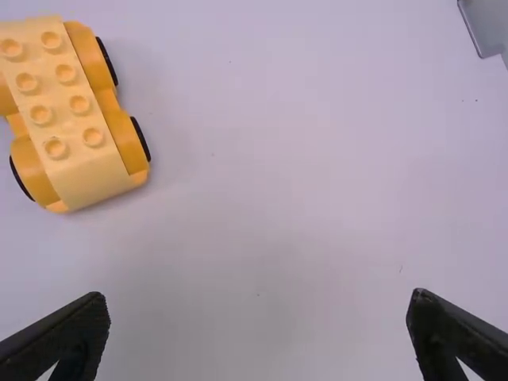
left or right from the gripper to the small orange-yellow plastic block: left
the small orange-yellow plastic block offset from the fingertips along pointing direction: 6.9 centimeters
